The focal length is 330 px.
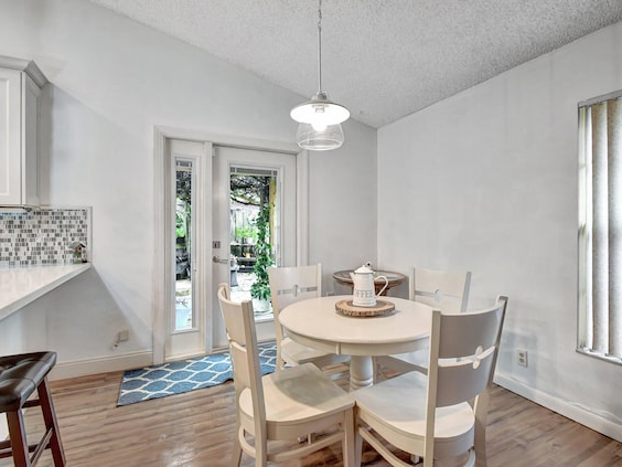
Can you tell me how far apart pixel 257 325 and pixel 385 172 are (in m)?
2.19

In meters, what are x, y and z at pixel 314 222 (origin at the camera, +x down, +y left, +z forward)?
(-0.12, -0.05, 3.63)

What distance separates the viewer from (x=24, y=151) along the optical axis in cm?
241

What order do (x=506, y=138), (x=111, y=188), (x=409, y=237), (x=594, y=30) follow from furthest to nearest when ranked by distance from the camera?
(x=409, y=237), (x=111, y=188), (x=506, y=138), (x=594, y=30)

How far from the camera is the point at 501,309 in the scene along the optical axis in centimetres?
120

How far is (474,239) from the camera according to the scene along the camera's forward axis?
2.69 metres

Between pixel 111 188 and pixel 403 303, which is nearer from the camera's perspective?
pixel 403 303

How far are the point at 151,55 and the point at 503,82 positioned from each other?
294cm

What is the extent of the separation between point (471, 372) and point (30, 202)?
3008mm

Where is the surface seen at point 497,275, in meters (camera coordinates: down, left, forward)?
(0.32, -1.45, 2.51)

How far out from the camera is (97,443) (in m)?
1.92

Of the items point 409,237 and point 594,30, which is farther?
point 409,237

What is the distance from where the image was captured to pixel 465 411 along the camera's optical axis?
134 cm

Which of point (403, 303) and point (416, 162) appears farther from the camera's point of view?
point (416, 162)

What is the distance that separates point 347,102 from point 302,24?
1.04 m

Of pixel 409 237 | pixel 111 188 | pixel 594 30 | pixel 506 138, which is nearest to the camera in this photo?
pixel 594 30

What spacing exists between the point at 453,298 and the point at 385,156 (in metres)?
2.18

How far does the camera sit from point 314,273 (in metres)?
2.52

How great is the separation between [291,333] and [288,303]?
80 cm

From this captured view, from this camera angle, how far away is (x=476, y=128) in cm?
267

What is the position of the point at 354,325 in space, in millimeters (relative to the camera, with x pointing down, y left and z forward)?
(435, -210, 1573)

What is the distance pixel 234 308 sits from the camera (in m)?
1.31

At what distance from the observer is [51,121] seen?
2.71 meters
